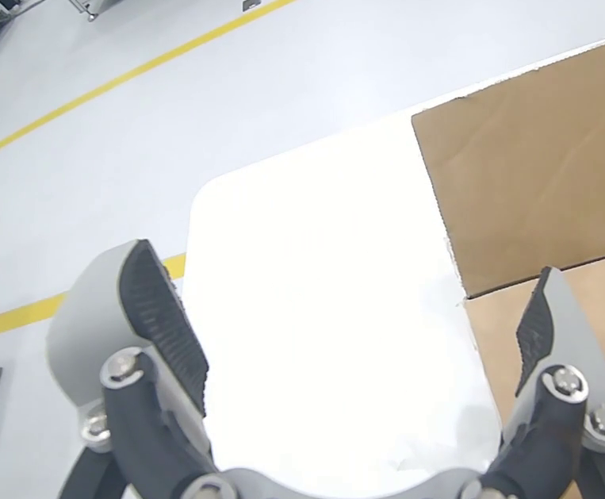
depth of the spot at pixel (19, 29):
387.2 centimeters
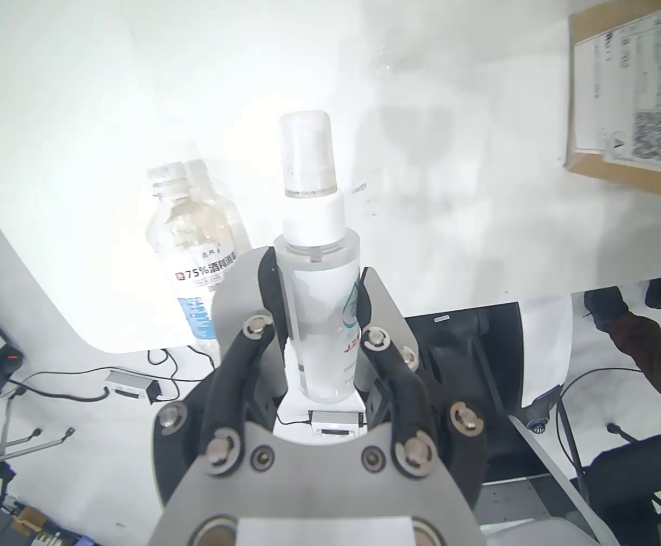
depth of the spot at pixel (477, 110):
19.7 centimeters
